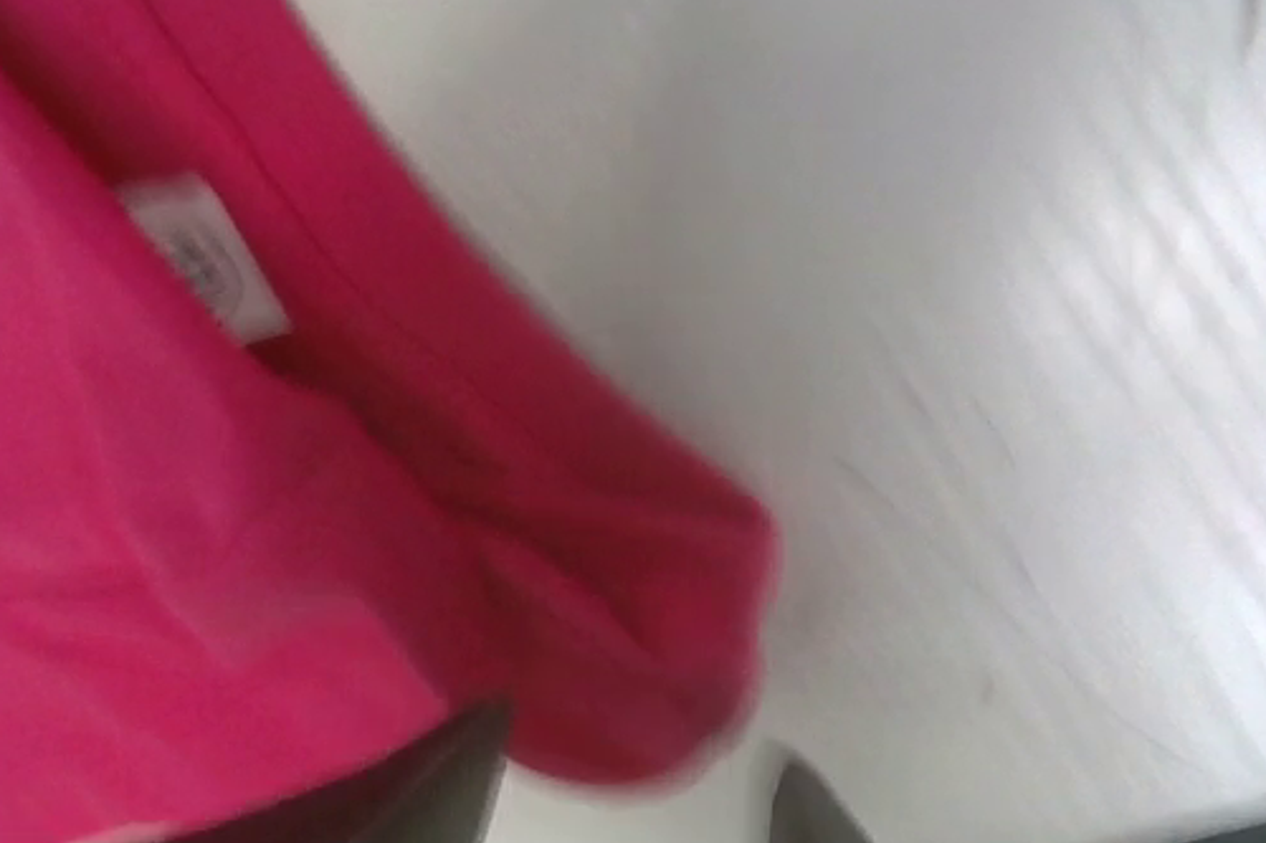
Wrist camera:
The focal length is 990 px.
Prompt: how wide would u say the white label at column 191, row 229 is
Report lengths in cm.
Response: About 1.0 centimetres across.

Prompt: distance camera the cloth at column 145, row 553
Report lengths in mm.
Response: Roughly 148 millimetres.

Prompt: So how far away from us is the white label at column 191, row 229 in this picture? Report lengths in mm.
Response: The camera is 132 millimetres from the white label at column 191, row 229.

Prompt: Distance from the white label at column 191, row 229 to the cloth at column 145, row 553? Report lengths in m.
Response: Looks like 0.049 metres.

